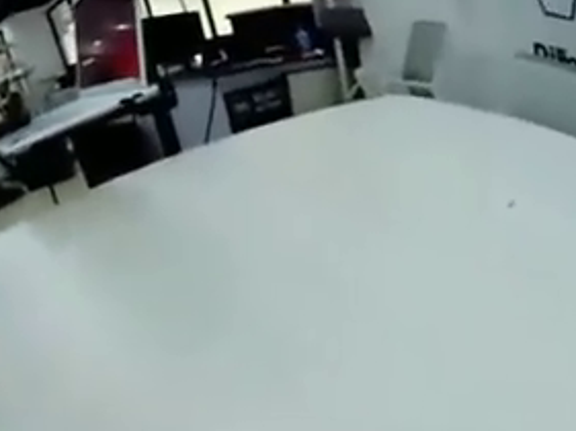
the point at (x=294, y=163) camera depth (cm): 59.6
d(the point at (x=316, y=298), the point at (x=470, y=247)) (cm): 16.3
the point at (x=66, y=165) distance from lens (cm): 306.4
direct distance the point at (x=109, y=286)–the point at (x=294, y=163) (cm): 33.1
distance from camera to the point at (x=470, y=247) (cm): 36.7
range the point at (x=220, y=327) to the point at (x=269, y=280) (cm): 6.4
